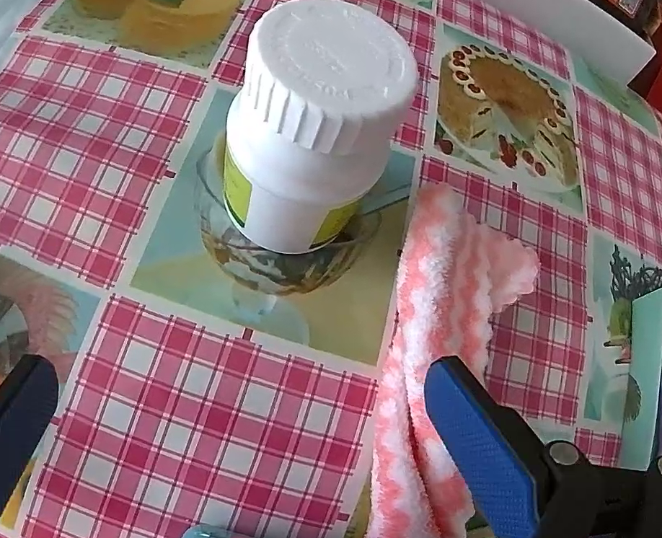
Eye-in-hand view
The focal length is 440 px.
depth to the surface at (157, 359) - 0.165 m
true distance the surface at (235, 394) to the surface at (469, 154) - 0.176 m
est. distance the surface at (265, 410) to the surface at (98, 83) - 0.181 m
deeper of the surface at (235, 394) and the surface at (511, 473) - the surface at (235, 394)
viewer distance to the surface at (265, 410) - 0.170 m
